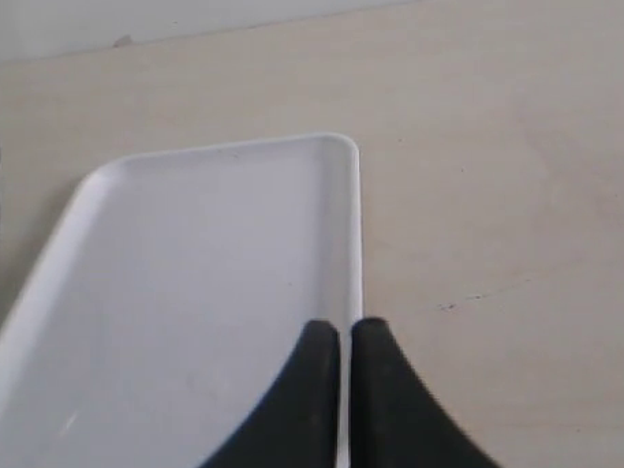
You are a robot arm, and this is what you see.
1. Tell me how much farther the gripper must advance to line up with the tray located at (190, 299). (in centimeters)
~24.0 centimeters
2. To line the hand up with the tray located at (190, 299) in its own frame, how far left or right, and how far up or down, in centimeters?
Left: 8.8 centimeters / down: 12.2 centimeters
